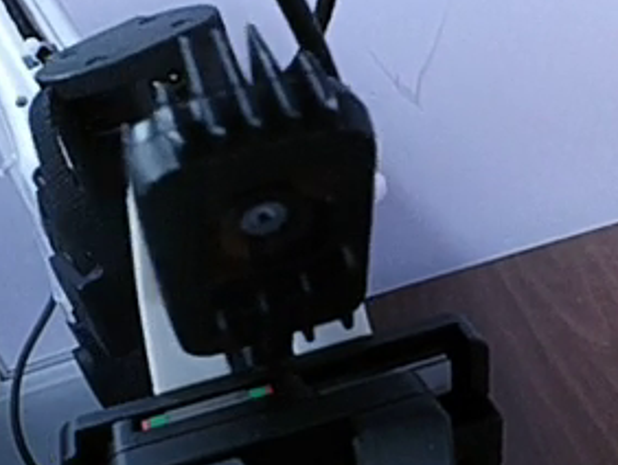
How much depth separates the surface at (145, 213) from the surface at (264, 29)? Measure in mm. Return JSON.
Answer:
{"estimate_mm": 518}
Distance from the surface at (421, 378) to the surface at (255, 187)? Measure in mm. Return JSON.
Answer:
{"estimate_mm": 74}
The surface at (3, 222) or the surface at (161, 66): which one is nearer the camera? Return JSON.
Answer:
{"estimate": "surface at (161, 66)"}
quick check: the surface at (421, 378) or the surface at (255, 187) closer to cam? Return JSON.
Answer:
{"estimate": "surface at (255, 187)"}
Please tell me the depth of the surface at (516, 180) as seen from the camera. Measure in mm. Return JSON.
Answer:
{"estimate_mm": 694}
